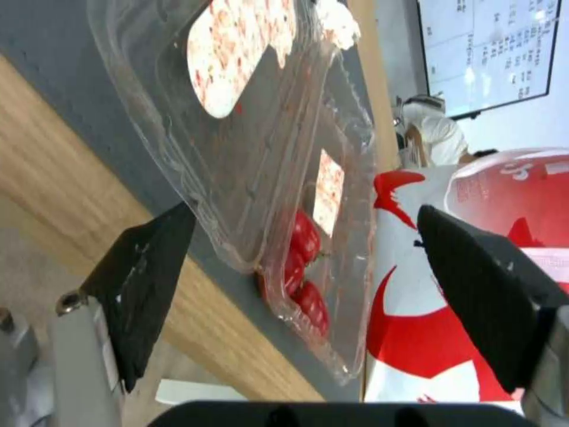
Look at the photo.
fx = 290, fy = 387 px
> Is the takeout bag at pixel 475,195 farther from the camera than the box at pixel 255,148, or is it the other way around?
The more distant is the takeout bag.
> Is pixel 195,199 farther from the camera than pixel 542,118, or is it the other way around?
The more distant is pixel 542,118.
> Is pixel 76,382 farther from the camera than pixel 526,167, or is it the other way around?
The more distant is pixel 526,167.
> Is pixel 431,314 farther from the camera than pixel 544,44, or is it the other way around?
The more distant is pixel 544,44.
> What distance separates pixel 344,267 from the camera in cm?
22.1 centimeters.
> distance pixel 344,267 and the box at pixel 255,148
(in cm)
They're about 9.7 centimeters apart.
